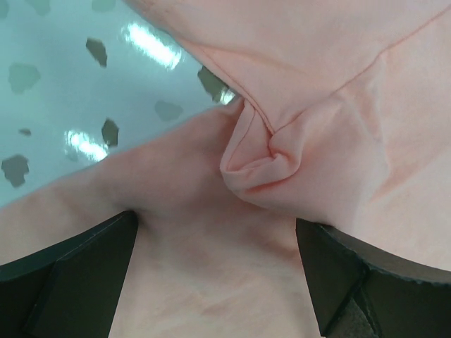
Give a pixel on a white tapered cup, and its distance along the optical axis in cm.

There isn't a white tapered cup in this view.

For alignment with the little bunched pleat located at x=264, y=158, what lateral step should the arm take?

Roughly 2.5cm to the right for the little bunched pleat located at x=264, y=158.

